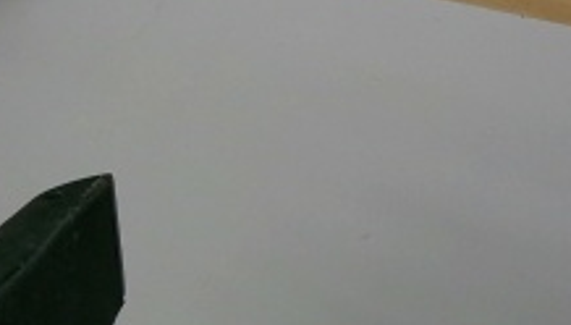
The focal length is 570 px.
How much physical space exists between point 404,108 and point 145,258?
0.163 meters

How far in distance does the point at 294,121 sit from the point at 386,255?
0.343 ft

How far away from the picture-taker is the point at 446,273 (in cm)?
24.3

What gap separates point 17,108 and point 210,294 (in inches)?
7.73

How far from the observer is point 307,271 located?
9.87 inches

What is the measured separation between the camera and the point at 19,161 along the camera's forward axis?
32.2 cm

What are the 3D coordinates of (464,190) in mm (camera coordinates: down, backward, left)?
(14, -276, -88)

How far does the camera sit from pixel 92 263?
0.279 feet

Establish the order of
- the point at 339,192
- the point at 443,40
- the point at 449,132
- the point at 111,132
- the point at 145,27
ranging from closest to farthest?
1. the point at 339,192
2. the point at 449,132
3. the point at 111,132
4. the point at 443,40
5. the point at 145,27

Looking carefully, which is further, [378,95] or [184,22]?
[184,22]

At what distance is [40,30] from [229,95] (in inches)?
6.86

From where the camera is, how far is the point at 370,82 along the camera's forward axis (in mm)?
344

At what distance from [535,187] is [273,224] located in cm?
12.9

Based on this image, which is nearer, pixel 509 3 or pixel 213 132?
pixel 213 132

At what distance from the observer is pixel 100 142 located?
1.071ft

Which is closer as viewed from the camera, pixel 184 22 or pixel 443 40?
pixel 443 40

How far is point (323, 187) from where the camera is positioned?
0.938ft

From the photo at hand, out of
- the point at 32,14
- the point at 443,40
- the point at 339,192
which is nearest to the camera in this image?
the point at 339,192

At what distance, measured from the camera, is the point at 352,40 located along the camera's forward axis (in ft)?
1.246

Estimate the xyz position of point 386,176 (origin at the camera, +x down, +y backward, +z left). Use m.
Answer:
(0.007, -0.287, -0.051)

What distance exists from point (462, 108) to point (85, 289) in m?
0.274

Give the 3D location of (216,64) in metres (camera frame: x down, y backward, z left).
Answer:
(-0.064, -0.374, 0.045)

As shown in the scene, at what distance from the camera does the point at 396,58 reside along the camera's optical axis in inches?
14.14
